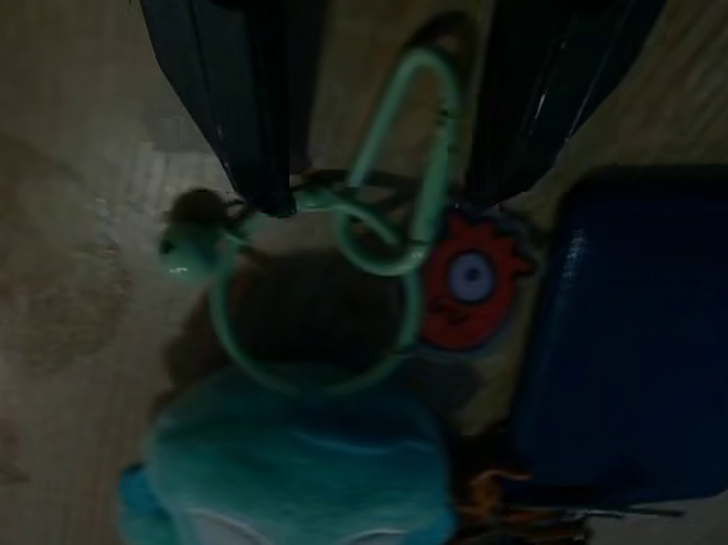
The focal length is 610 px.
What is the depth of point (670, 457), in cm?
16.3
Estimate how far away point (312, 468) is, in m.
0.114
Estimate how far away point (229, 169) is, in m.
0.088
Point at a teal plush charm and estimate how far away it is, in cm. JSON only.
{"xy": [276, 507], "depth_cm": 11.3}
